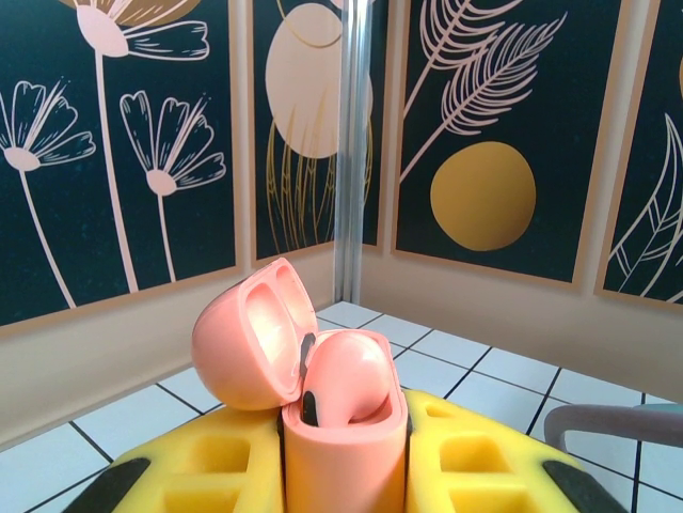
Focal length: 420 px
Question: From the viewpoint of this shot, is the salmon-pink charging case at (x=342, y=428) under 5 in away? Answer in JSON.
Answer: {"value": true}

Question: please estimate depth for the spot at (x=653, y=66)
Answer in inches. Answer in JSON.
Answer: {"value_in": 21.0}

Question: Along the viewing direction, how far away is the spot at (x=580, y=302), in inches? Answer in JSON.
Answer: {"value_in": 25.0}

Question: depth from camera for the spot at (x=470, y=432)
Answer in inches. Answer in JSON.
Answer: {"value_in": 2.8}

